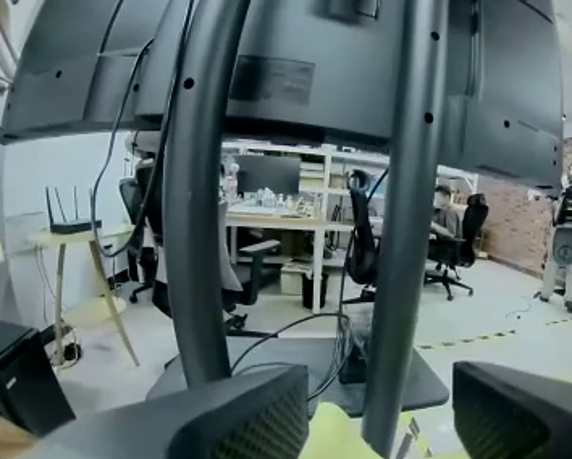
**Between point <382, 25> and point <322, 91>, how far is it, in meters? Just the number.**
0.136

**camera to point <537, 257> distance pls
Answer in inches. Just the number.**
95.7

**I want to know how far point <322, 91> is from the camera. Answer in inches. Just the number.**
10.9

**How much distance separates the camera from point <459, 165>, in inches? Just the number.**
11.7

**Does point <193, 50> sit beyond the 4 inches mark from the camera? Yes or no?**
yes

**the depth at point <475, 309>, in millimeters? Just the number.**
1718

